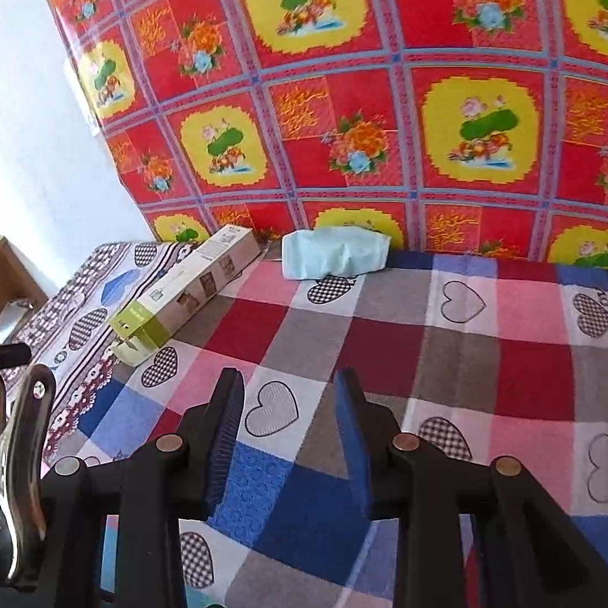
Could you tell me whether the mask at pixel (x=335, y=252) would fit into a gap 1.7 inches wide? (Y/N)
N
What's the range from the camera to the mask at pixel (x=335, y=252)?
14.7 inches
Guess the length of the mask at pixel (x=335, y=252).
4.9 inches
